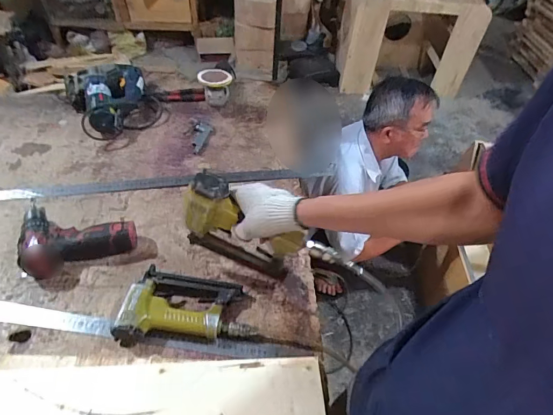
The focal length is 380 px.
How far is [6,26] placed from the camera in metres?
1.980

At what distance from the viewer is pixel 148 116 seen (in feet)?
3.438

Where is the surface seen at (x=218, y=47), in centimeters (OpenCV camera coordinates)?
(-39.3, -107.8, 256.4)

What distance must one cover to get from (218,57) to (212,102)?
1.856 m

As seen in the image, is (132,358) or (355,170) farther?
(355,170)

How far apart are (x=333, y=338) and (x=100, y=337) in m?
0.985

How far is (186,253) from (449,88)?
2.016 m

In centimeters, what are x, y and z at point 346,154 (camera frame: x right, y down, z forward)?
(22.1, -16.9, 120.6)

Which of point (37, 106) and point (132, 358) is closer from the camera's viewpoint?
point (132, 358)

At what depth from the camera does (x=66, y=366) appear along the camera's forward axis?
572 mm

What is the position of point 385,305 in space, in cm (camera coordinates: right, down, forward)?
(43.8, 39.5, 153.1)

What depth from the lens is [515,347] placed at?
0.258 meters

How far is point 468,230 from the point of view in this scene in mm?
474

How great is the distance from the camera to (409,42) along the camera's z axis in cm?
249.4

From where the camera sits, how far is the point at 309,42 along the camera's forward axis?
2505mm

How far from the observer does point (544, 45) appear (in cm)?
216.6

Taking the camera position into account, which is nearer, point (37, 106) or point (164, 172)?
point (164, 172)

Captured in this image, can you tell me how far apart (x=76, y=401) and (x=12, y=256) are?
1.110 feet

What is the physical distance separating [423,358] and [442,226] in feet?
0.562

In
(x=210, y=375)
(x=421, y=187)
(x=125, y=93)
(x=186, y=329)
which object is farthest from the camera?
(x=125, y=93)

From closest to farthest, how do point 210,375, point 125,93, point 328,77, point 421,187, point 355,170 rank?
point 421,187 < point 210,375 < point 125,93 < point 355,170 < point 328,77

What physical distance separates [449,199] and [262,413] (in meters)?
0.394

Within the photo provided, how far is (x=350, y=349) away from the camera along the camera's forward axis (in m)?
1.405
